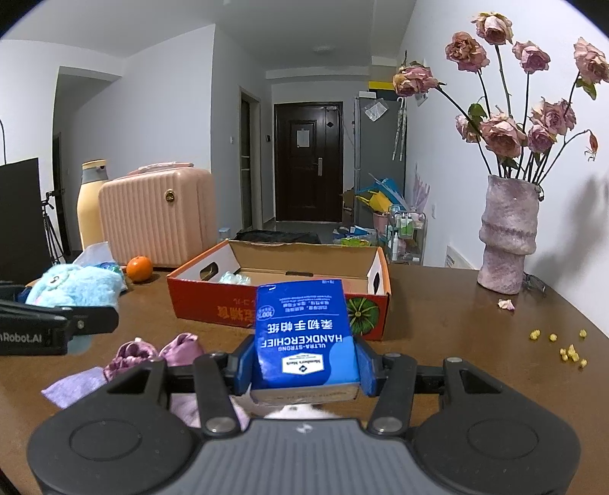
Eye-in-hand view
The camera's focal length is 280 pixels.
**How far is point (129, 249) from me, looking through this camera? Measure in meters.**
0.618 m

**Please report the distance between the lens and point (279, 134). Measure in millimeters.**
4487 mm

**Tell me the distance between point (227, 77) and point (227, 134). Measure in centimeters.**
73.0 cm

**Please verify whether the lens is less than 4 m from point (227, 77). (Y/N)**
Y

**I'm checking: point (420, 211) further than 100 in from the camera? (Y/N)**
N

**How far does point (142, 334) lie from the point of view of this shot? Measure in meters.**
0.378 m

